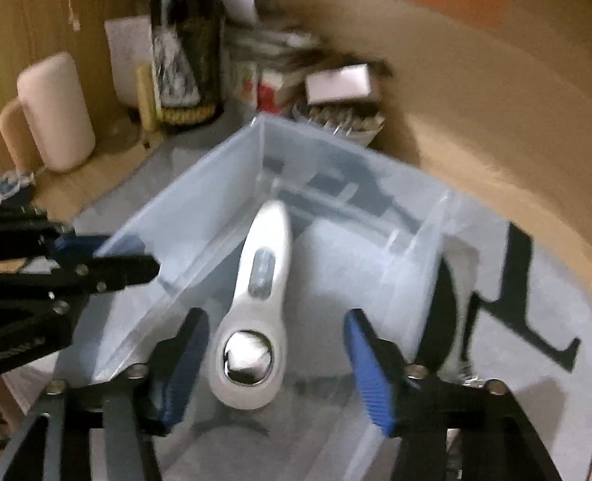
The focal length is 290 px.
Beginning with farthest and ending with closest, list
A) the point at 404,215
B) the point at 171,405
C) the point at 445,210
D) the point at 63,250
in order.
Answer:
the point at 404,215 → the point at 445,210 → the point at 63,250 → the point at 171,405

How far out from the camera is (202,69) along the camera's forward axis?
9.50 inches

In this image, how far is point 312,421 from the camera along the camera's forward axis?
15.2cm

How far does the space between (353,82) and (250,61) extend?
0.114 metres

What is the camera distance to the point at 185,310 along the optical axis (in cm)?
18.9

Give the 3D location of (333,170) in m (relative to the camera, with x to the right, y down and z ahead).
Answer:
(0.031, -0.056, 0.227)

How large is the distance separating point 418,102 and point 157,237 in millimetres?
328

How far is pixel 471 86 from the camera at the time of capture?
25.6cm

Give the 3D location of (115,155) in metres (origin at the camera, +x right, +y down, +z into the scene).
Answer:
(-0.234, -0.113, 0.315)

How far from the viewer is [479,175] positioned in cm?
31.7

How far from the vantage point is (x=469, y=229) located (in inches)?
10.76

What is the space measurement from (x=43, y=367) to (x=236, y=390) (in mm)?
157

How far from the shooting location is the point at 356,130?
30.0cm

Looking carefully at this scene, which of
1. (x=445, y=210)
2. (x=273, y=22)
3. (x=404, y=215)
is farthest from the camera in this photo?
(x=273, y=22)

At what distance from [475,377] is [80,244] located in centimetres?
28.0

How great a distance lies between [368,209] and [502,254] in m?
0.171

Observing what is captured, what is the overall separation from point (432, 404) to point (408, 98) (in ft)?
1.148

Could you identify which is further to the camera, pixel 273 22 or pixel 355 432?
pixel 273 22

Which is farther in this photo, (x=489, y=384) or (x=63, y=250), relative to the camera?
(x=63, y=250)

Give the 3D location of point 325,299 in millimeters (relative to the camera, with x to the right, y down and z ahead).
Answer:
(22, 43, 209)

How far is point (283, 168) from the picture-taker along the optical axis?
250 mm

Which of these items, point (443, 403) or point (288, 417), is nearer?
point (443, 403)

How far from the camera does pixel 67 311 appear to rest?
0.079 meters
